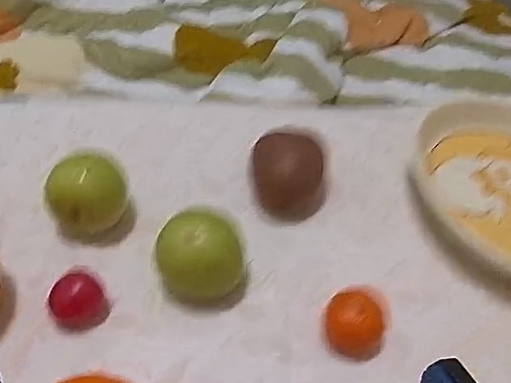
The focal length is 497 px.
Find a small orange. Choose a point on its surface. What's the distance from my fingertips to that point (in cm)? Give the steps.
Where the fingertips would meet: pixel (212, 360), depth: about 12.9 cm
Small orange: pixel (355, 320), depth: about 24.6 cm
Forward = object depth - fingertip depth = 24.6 - 12.9 = 11.7 cm
Right of the fingertips: about 7.6 cm
Down from the fingertips: about 1.4 cm
Straight-line distance = sqrt(forward^2 + right^2 + down^2) = sqrt(11.7^2 + 7.6^2 + 1.4^2) = 14.0 cm
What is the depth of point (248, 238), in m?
0.32
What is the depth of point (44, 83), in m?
0.76
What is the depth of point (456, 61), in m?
0.82
